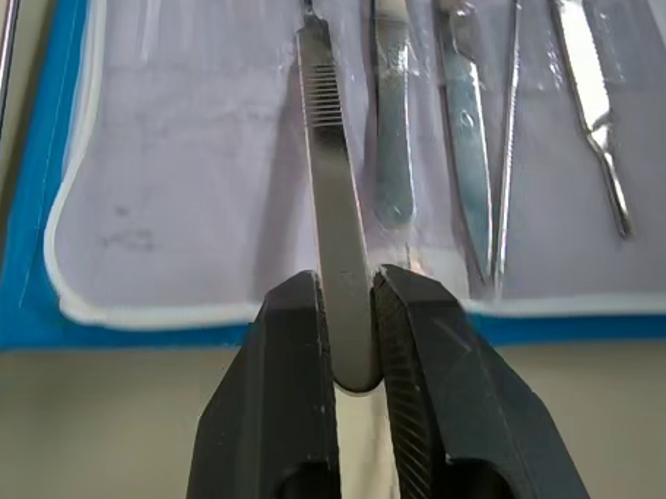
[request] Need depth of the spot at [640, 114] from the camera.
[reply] 16.3 centimeters
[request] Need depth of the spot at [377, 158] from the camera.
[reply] 14.7 centimeters
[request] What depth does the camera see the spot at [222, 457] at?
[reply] 6.2 centimeters
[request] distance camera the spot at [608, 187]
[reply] 15.4 centimeters
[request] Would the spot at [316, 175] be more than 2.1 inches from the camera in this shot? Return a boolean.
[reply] true
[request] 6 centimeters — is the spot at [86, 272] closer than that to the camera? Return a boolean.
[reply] false
